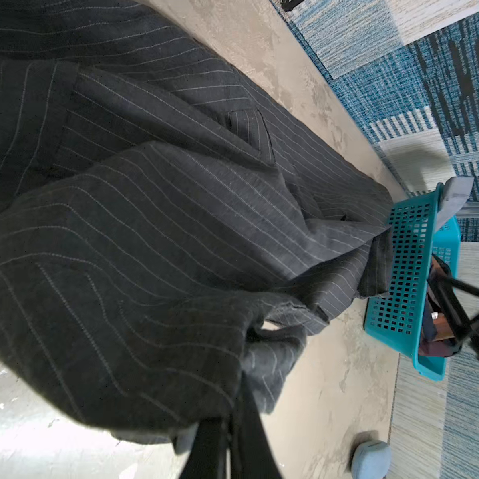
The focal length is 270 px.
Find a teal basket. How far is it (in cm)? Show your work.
Pixel: (393, 316)
Opposite edges: (404, 354), (422, 195)
Apparent size = sqrt((422 - 404)^2 + (354 - 195)^2) = 160 px
True size ≈ 30.1 cm
Distance from the camera = focal length * true size / apparent size = 270 * 30.1 / 160 = 50.8 cm
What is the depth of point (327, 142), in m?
0.46
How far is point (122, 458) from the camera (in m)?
0.24
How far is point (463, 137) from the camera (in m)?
0.54
